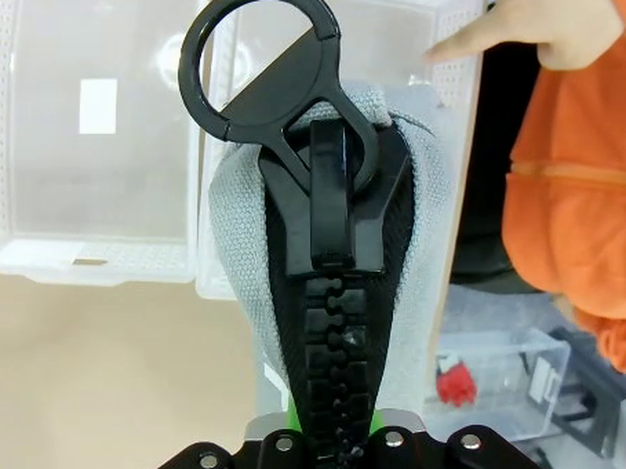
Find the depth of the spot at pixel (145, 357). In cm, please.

~49.5 centimeters

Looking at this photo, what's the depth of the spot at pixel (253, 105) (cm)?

~10.3 centimeters

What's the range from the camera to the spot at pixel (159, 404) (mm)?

~509 millimeters

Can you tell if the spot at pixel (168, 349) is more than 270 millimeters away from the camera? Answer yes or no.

yes

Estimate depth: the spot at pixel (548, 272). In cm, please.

~53.9 centimeters

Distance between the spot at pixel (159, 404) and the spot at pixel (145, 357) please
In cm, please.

~5.9 centimeters

